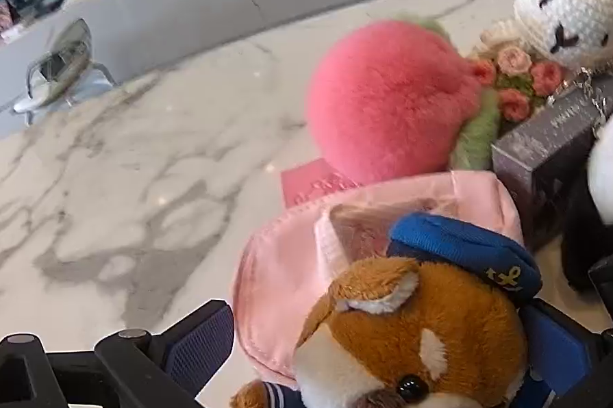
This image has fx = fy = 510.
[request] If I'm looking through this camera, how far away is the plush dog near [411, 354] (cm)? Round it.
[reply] 12 cm
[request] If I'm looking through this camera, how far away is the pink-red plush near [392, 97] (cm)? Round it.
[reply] 23 cm
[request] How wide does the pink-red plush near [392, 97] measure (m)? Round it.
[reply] 0.08 m
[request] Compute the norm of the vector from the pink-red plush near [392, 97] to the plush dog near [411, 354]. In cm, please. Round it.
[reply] 14 cm
